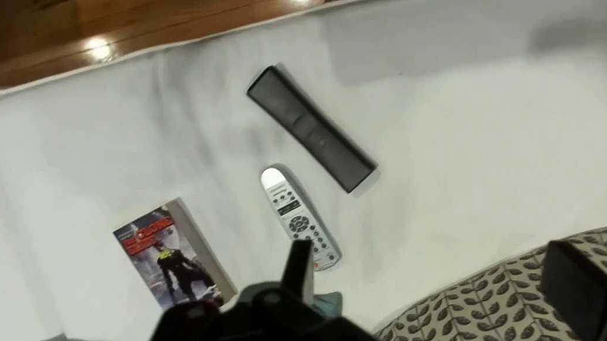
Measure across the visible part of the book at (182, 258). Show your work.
Actual size ≈ 11.4 cm
Edges: (144, 282), (205, 245)
Apparent size = sqrt((205 - 144)^2 + (282 - 245)^2) = 71 px
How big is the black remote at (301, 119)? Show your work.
Actual size ≈ 19.1 cm
Edges: (258, 77), (362, 180)
Apparent size = sqrt((362 - 258)^2 + (180 - 77)^2) = 146 px
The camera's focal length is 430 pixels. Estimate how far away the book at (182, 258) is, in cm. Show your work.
Depth = focal length * actual size / apparent size = 430 * 11.4 / 71 = 69.0 cm
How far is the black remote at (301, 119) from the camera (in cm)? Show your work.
Depth = focal length * actual size / apparent size = 430 * 19.1 / 146 = 56.3 cm
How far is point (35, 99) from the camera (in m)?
0.64
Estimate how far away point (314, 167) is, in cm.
59.2
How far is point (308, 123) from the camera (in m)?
0.56
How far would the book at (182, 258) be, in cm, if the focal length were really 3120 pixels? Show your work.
Depth = focal length * actual size / apparent size = 3120 * 11.4 / 71 = 501.0 cm
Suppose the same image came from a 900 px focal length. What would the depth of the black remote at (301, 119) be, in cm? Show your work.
Depth = focal length * actual size / apparent size = 900 * 19.1 / 146 = 117.7 cm
